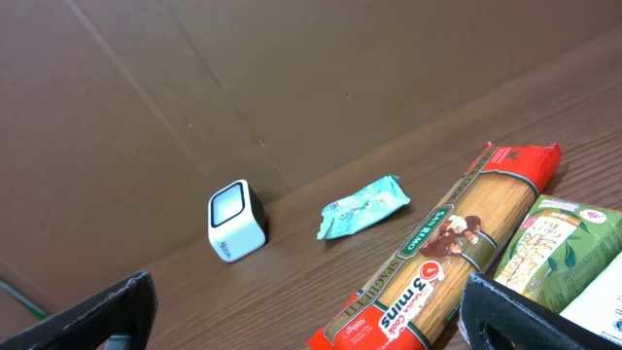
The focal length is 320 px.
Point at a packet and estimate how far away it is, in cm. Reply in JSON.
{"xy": [351, 214], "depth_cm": 43.7}
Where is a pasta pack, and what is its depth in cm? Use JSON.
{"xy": [394, 316], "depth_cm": 25.5}
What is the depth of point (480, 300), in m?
0.085
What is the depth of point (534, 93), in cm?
48.4
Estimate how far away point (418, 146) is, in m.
0.544
